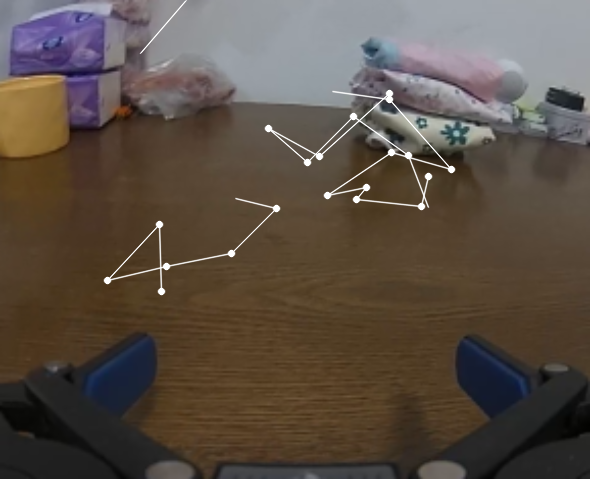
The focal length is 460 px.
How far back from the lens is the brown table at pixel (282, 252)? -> About 29.3 cm.
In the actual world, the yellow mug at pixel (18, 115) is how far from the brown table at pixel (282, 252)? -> About 33.4 cm.
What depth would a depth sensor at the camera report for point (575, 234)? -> About 36.4 cm.
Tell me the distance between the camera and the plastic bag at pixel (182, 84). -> About 59.8 cm.
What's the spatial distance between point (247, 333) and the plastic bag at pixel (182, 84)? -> About 47.7 cm.
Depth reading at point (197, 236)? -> About 30.2 cm.
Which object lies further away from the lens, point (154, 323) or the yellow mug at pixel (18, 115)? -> The yellow mug at pixel (18, 115).
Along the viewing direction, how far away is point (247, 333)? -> About 21.9 cm.
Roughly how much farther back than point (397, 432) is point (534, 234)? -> About 18.6 cm.
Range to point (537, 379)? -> About 9.2 cm.
